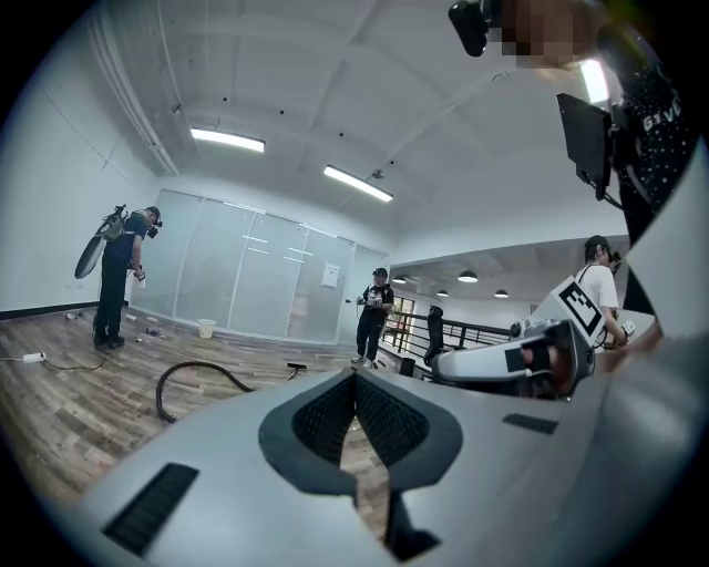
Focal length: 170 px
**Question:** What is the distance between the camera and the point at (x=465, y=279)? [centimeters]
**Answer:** I'd say 407.6 centimeters.

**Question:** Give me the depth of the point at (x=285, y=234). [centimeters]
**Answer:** Its depth is about 319.7 centimeters.

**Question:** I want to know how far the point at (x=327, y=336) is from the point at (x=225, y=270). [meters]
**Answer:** My estimate is 2.491 meters.

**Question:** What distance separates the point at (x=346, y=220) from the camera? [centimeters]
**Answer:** Maybe 379.4 centimeters.

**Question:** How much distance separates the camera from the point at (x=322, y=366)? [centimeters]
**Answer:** It's roughly 241.3 centimeters from the lens.

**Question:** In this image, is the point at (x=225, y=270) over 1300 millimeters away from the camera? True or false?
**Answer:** true

